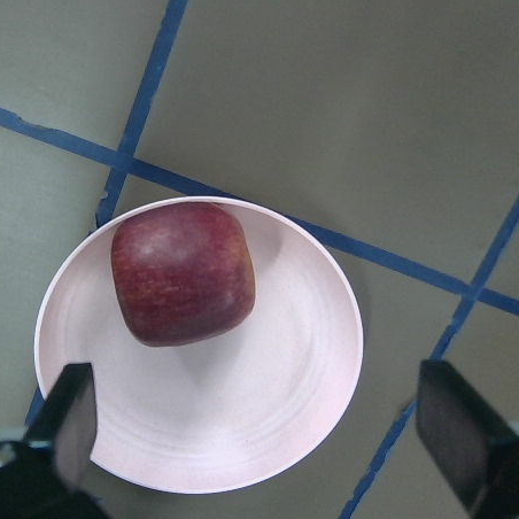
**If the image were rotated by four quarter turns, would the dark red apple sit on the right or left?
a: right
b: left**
b

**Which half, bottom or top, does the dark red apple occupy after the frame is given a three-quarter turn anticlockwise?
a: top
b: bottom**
a

